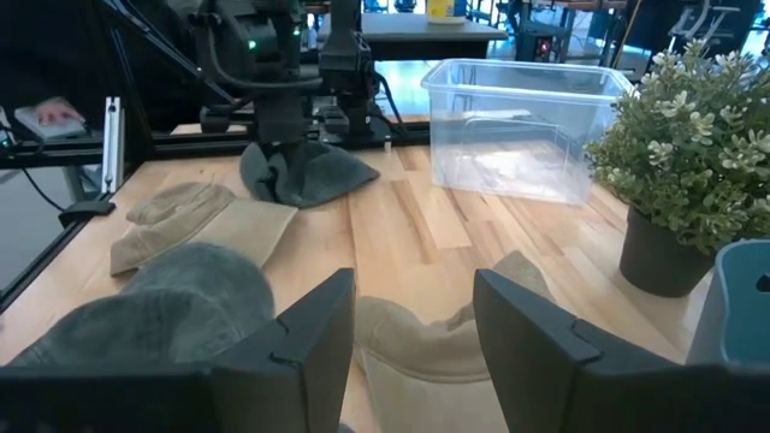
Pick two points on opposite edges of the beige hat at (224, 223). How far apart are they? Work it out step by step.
Real span ≈ 16.8 cm
Opposite edges: (132, 230), (290, 219)
Span in the image = √((290 − 132)² + (230 − 219)²) = 158 px
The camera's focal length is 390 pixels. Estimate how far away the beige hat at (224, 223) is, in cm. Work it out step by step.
Distance = focal length × real span / span in the image = 390 × 16.8 / 158 = 41.5 cm
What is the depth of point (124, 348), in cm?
27.2
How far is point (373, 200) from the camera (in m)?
0.538
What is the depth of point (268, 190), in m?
0.517
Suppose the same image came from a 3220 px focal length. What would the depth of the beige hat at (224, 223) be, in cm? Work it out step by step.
Distance = focal length × real span / span in the image = 3220 × 16.8 / 158 = 342.4 cm
